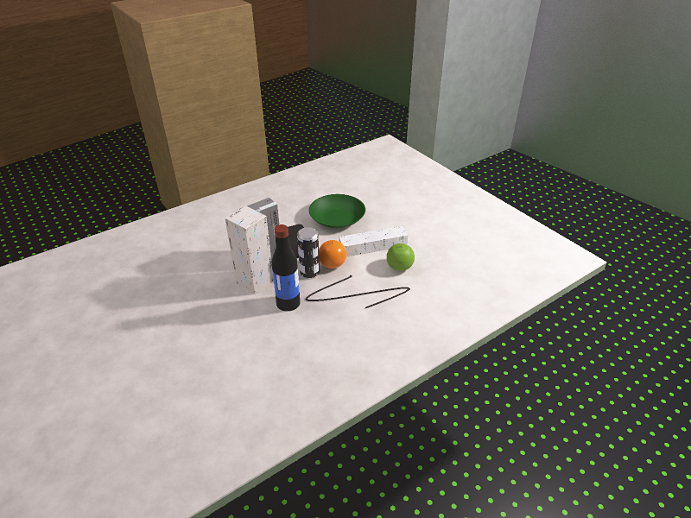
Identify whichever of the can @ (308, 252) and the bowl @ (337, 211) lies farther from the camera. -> the bowl
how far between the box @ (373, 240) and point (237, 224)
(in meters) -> around 0.40 meters
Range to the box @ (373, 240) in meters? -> around 1.51 meters
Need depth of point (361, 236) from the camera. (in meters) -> around 1.52 meters
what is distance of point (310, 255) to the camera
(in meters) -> around 1.40 meters
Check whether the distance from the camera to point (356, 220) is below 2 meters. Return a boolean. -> true
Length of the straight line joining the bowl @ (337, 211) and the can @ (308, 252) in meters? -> around 0.33 meters
